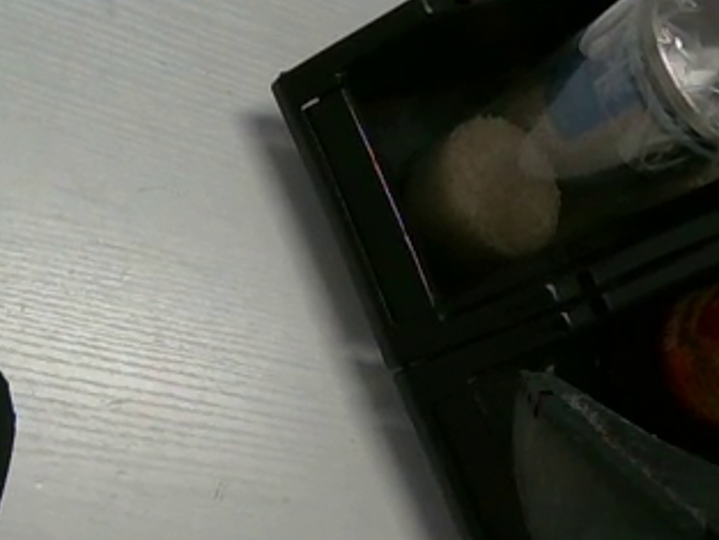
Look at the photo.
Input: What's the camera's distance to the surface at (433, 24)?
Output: About 32.9 centimeters.
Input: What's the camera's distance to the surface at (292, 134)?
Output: About 34.8 centimeters.
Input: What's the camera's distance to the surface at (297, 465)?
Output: About 34.1 centimeters.
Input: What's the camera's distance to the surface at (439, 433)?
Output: About 33.4 centimeters.
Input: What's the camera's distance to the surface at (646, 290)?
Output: About 33.5 centimeters.
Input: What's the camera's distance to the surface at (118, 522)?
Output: About 30.6 centimeters.
